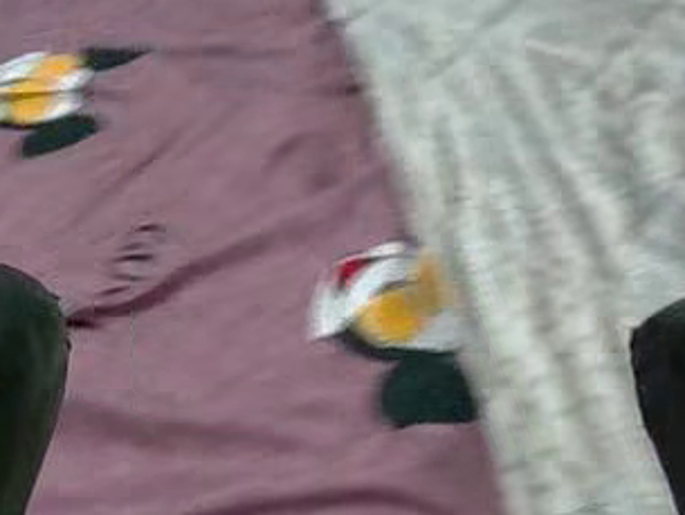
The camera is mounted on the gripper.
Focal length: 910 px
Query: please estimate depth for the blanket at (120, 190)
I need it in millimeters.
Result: Around 552 mm.
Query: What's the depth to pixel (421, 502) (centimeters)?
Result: Around 38.2 cm.
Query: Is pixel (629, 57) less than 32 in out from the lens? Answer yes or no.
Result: Yes.
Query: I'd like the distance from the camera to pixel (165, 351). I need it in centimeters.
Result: Around 45.7 cm.
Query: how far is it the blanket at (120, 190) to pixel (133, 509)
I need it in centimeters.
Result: Around 22.4 cm.
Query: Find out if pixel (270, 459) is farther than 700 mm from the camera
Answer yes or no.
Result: No.
